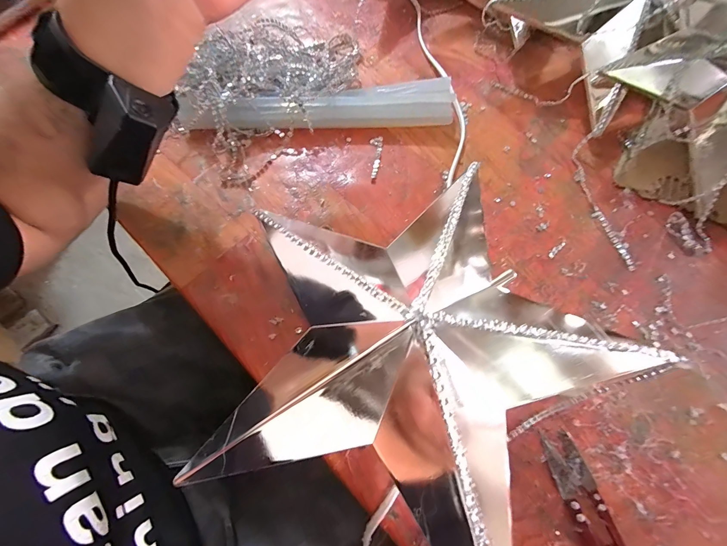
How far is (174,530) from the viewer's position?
0.214m

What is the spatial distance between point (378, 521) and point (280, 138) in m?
0.331

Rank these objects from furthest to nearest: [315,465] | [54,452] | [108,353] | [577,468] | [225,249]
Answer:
1. [108,353]
2. [315,465]
3. [225,249]
4. [577,468]
5. [54,452]

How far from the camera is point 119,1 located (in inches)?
6.63

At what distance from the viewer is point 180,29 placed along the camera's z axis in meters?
0.198

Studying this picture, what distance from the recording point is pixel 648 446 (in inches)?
8.86

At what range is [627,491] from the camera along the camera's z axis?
0.710 ft

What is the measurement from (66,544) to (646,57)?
56.7cm

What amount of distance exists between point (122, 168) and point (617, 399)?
0.391m

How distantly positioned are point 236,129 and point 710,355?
45.7cm

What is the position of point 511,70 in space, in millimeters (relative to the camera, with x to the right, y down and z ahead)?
(169, -230, 358)

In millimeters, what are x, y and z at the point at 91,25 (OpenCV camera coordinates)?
(-152, -138, 175)

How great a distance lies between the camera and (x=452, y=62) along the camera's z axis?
0.365 m

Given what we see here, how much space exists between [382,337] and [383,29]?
40.2cm

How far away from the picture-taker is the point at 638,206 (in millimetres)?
294

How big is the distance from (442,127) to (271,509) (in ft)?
1.345

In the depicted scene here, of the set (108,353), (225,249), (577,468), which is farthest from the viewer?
(108,353)

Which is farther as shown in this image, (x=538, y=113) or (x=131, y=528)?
(x=538, y=113)

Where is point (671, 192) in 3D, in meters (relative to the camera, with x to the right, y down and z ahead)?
(0.291, -0.076, 0.297)

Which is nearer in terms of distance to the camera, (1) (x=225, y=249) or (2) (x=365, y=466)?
(2) (x=365, y=466)

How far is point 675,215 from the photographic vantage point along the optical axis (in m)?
0.285

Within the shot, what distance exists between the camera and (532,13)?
30.5cm

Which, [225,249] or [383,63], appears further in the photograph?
[383,63]
